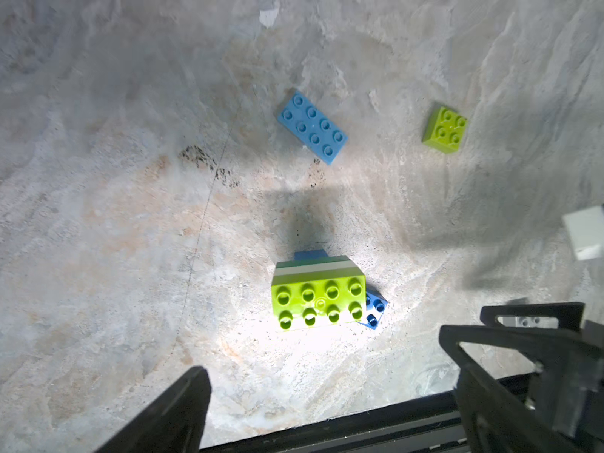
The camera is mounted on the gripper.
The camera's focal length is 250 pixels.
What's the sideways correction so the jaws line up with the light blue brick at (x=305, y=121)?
Left 2.6 centimetres
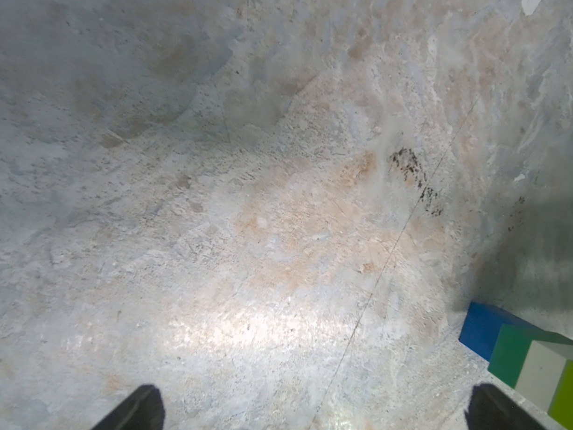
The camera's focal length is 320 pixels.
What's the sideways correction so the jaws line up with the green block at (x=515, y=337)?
Right 12.7 centimetres
